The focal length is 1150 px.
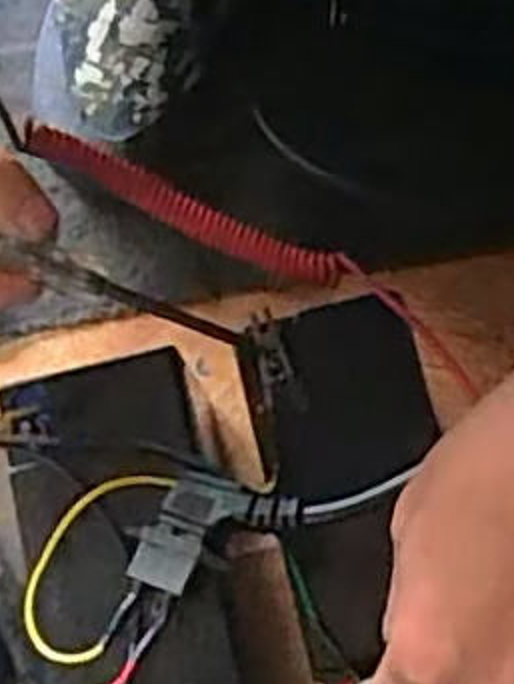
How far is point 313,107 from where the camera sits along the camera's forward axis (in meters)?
0.649

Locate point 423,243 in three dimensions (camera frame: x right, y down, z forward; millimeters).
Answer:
(94, -56, 648)

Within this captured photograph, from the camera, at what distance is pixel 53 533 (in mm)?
449

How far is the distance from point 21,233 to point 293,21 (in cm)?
29.6

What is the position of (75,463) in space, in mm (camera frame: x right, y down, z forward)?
(-70, 47, 457)

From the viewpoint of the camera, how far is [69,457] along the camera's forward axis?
45.8cm

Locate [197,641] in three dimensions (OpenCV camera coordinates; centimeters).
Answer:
(-2.2, 11.2, 44.4)

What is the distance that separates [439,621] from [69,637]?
15.8 cm

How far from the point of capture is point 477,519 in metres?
0.337

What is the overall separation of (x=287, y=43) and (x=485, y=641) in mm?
403

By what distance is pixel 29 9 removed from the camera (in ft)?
2.178

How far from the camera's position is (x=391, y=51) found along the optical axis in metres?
0.642

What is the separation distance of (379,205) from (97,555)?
289mm

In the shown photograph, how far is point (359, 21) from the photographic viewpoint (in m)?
0.641

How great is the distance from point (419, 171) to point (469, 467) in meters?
0.338

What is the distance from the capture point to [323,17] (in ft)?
2.107

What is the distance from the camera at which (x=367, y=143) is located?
2.129 ft
